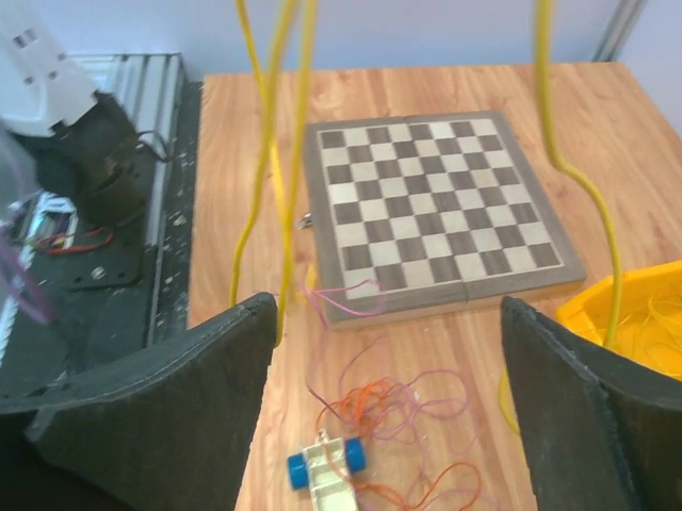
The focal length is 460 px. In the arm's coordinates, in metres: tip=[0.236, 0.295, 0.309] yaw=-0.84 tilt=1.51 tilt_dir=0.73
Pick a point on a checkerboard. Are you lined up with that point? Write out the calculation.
Checkerboard: at (438, 224)
Where the gripper would land if lowered vertically: (357, 480)
Gap right in the picture ≈ 0.074 m
Gap up in the picture ≈ 0.265 m
Picture right, in the arm's axes = (cos(yaw), sin(yaw)) = (cos(-0.84), sin(-0.84)) = (0.667, -0.745)
Picture up, in the arm's axes = (-sin(yaw), cos(yaw)) = (0.745, 0.667)
Move = gap right × picture right + gap up × picture up = 0.074 × (0.667, -0.745) + 0.265 × (0.745, 0.667) = (0.247, 0.122) m
New position = tip + move = (0.236, 0.295) + (0.247, 0.122) = (0.483, 0.417) m
Length of the move = √(0.247² + 0.122²) = 0.275 m
Lined up (within 0.02 m)? 0.275 ≥ 0.02, so no
